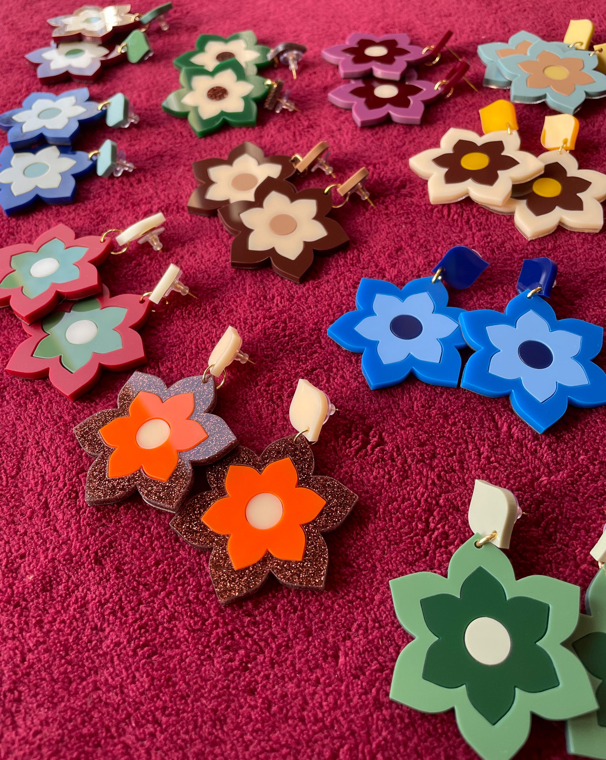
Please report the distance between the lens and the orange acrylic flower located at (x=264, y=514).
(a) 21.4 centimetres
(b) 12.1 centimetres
a

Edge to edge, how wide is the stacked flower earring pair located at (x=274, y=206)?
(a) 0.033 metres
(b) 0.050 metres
b

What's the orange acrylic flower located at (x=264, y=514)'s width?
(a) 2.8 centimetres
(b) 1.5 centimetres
a

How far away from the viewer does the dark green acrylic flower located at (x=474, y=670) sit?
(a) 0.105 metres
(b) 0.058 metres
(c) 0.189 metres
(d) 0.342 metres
c

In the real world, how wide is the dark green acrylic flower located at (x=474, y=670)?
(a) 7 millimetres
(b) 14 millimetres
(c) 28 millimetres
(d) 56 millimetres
c

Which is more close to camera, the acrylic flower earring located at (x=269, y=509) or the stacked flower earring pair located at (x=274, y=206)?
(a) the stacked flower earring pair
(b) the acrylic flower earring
b

